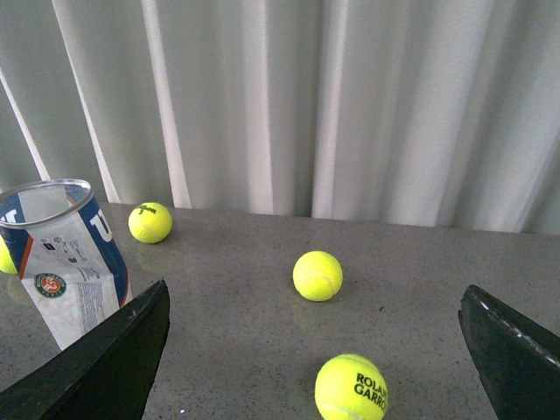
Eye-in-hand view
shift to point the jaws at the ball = 53 mm right, 213 mm down
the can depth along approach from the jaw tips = 143 mm
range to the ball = 303 mm
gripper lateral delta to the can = 178 mm left
